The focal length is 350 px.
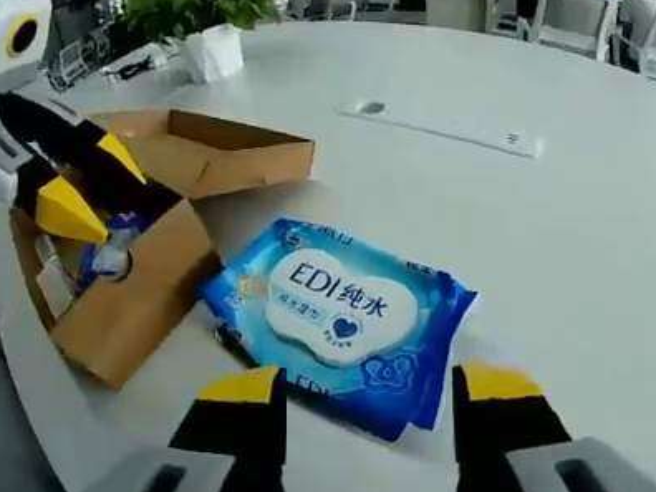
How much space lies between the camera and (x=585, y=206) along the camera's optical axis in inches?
11.70

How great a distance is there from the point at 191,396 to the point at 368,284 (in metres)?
0.16

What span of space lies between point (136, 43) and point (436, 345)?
2.99m

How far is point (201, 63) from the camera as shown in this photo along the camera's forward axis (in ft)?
2.22

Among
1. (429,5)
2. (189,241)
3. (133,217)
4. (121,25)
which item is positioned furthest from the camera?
(429,5)

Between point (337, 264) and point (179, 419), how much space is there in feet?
0.57

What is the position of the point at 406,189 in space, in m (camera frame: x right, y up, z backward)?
(0.082, 0.059, -0.357)

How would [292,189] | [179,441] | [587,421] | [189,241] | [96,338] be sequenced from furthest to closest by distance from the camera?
[292,189]
[189,241]
[96,338]
[587,421]
[179,441]

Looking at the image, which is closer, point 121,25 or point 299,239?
point 299,239

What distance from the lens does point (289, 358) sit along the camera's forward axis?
0.716ft

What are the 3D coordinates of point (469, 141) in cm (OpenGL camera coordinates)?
(17.8, 13.1, -40.1)

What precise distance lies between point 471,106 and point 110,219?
50.7cm

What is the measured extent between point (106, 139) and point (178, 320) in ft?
0.53

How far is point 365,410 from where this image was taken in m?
0.19

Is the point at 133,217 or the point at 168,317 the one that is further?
the point at 133,217

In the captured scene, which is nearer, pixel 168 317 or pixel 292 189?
pixel 168 317

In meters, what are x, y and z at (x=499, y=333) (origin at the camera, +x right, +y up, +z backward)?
(0.126, -0.068, -0.233)

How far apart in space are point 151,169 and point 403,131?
31.3cm

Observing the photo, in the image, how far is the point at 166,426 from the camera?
0.22 meters

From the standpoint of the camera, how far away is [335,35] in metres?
0.85

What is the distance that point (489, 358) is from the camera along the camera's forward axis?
0.22m

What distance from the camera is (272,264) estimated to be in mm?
271

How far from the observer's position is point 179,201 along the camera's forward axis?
0.855 ft
